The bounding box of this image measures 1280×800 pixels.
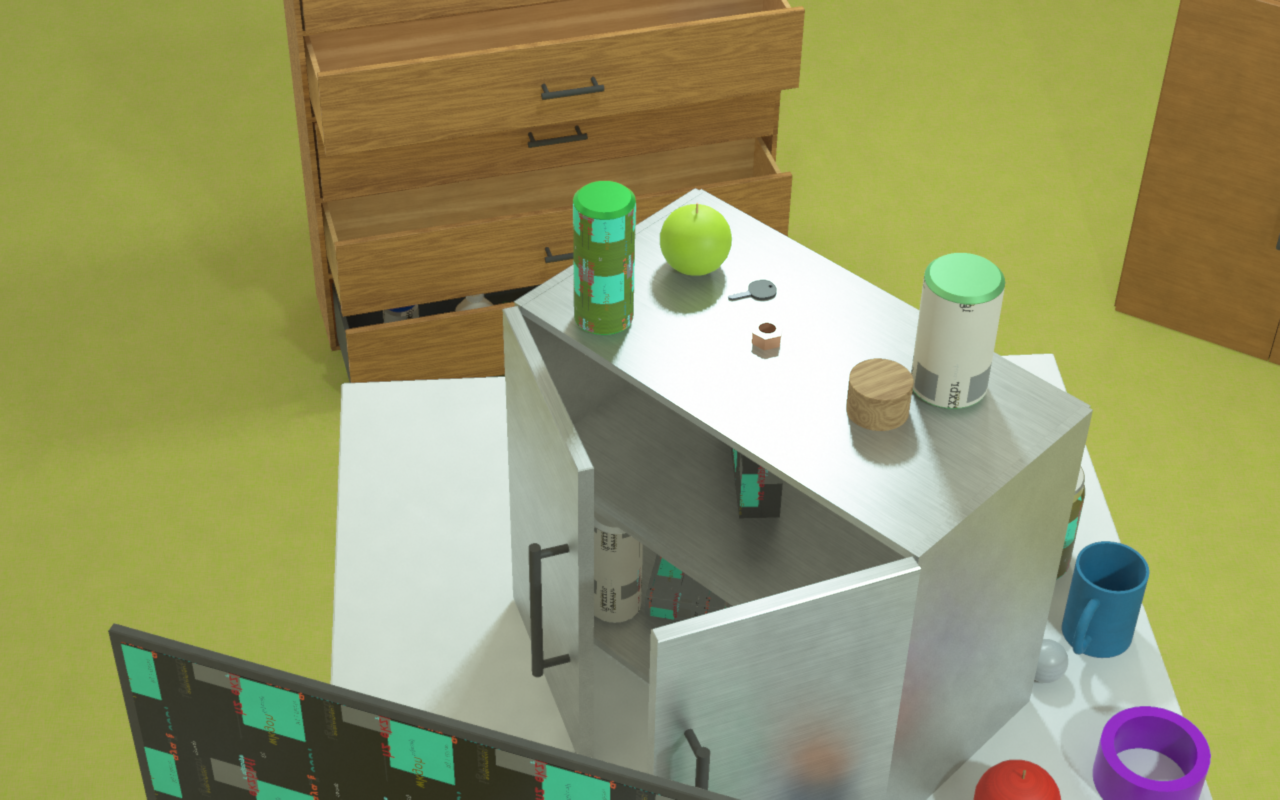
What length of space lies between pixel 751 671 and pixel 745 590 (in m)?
0.231

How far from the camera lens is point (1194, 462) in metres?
3.452

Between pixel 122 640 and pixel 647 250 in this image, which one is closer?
pixel 122 640

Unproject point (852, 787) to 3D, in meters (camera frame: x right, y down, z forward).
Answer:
(0.182, 0.333, 1.774)

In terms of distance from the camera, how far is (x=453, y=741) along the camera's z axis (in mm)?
1399

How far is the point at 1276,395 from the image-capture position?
3.582 metres

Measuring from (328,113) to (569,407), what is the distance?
52.66 inches

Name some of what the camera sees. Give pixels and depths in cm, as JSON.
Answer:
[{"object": "can", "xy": [957, 330], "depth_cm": 168.9}]

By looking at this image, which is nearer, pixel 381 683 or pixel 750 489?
pixel 750 489

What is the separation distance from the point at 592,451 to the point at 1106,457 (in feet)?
5.570

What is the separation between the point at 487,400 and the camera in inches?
91.29

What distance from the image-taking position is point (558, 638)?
190.9 cm

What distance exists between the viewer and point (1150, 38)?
444.9 cm

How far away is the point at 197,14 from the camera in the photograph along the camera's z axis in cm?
445.9

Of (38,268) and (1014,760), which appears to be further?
(38,268)

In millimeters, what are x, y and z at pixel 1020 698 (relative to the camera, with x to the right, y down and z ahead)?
(364, 286, 1979)

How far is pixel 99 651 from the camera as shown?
10.177 feet

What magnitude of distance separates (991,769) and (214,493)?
1.811m
